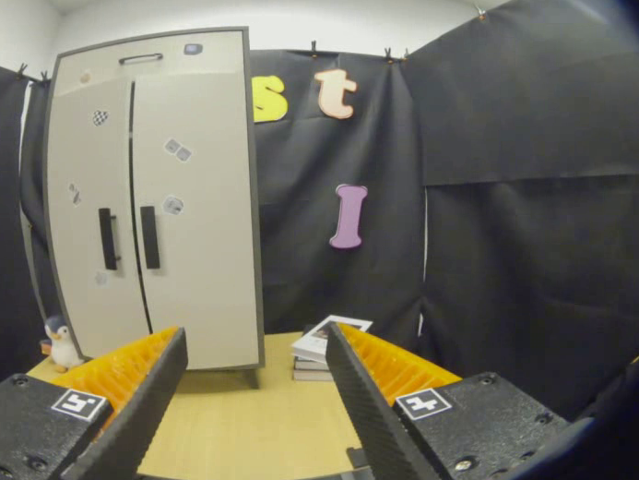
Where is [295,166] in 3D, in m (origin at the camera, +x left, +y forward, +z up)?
(0.091, 1.153, 0.337)

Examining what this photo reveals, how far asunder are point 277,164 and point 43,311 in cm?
141.6

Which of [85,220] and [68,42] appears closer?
[85,220]

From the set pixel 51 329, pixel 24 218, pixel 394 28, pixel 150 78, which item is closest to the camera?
pixel 150 78

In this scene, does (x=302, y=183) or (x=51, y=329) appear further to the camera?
(x=302, y=183)

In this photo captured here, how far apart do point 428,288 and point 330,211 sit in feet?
1.99

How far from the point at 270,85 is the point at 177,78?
72.6cm

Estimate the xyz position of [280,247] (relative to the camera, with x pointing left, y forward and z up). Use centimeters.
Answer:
(15.7, 118.8, -3.7)

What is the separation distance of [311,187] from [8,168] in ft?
4.60

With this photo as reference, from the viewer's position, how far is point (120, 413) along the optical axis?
0.06m

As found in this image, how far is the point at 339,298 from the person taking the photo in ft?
4.16

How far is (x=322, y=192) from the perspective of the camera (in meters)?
1.20

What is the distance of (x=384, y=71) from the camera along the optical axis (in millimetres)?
1191

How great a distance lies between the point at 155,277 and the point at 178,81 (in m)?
0.48

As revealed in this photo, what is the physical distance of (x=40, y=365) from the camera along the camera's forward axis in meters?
0.52

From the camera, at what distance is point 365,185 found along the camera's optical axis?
4.063ft

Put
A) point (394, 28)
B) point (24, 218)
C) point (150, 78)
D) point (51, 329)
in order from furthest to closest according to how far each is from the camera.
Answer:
point (394, 28) → point (24, 218) → point (51, 329) → point (150, 78)

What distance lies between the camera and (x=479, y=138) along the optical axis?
873 mm

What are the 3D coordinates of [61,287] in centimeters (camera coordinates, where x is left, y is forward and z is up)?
(59.3, 48.1, -15.0)

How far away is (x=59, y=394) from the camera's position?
0.165 feet

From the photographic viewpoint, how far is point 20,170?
0.76 m

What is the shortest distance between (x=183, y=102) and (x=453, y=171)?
97.3cm

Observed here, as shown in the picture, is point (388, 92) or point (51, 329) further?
point (388, 92)
